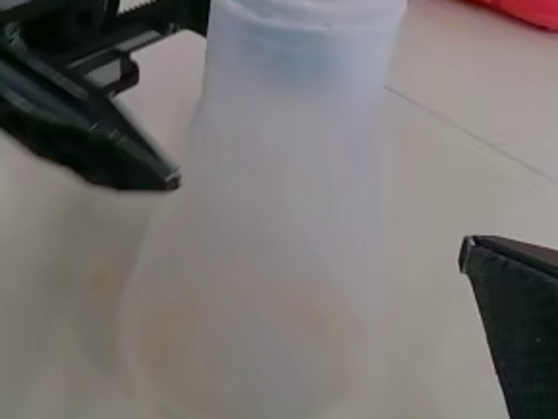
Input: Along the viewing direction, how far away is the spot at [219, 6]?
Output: approximately 0.194 m
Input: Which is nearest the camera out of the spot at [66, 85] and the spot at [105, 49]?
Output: the spot at [66, 85]
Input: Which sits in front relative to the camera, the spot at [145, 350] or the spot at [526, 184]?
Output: the spot at [145, 350]
